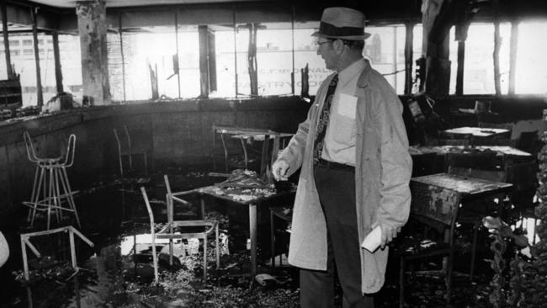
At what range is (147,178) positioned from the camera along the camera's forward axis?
34.5 ft

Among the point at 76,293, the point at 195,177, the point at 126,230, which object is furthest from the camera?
the point at 195,177

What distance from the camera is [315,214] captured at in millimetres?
3111

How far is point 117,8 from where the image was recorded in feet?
46.7

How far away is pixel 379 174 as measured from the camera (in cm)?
282

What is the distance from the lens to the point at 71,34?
15.7m

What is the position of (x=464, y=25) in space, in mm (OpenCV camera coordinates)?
(4517, -3041, 11227)

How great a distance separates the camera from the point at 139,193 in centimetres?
924

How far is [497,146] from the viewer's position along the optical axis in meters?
8.09

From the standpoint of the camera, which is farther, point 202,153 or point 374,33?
point 374,33

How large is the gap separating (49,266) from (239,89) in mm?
12846

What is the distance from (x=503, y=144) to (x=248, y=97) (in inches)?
283

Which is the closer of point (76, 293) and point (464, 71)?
point (76, 293)

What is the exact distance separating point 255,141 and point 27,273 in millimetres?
6256

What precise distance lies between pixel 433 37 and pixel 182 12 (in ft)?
23.6

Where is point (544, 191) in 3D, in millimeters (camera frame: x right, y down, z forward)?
(1476, 204, 2584)

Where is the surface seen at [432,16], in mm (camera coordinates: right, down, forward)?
(3811, -3288, 11320)

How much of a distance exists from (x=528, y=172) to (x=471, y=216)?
8.74ft

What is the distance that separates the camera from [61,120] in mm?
9250

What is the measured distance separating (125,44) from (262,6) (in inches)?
195

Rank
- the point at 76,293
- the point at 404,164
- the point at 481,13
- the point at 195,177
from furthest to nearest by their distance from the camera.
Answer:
the point at 481,13, the point at 195,177, the point at 76,293, the point at 404,164

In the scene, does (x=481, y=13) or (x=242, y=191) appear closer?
(x=242, y=191)

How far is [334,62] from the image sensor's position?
2990 mm
